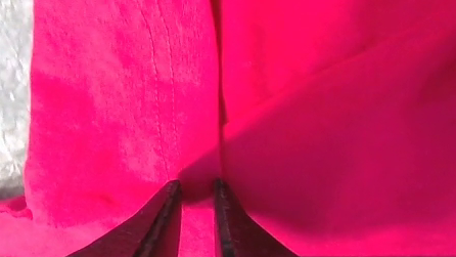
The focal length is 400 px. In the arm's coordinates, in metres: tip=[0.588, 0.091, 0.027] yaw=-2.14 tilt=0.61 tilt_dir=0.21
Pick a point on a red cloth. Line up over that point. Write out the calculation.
Red cloth: at (364, 101)
Spot straight below the gripper: (196, 191)
Offset right in the picture ~ 0.052 m
Offset up in the picture ~ 0.044 m
Picture right, in the arm's axes = (cos(yaw), sin(yaw)) = (cos(-2.14), sin(-2.14)) = (-0.539, -0.842)
Picture up, in the arm's axes = (-sin(yaw), cos(yaw)) = (0.842, -0.539)
Move = offset right * picture right + offset up * picture up = 0.052 * (-0.539, -0.842) + 0.044 * (0.842, -0.539) = (0.009, -0.068) m
New position = tip + move = (0.588, 0.091) + (0.009, -0.068) = (0.597, 0.023) m
Distance to move = sqrt(0.009**2 + (-0.068)**2) = 0.069 m
Lined up already (within 0.02 m)? 0.069 >= 0.02, so no
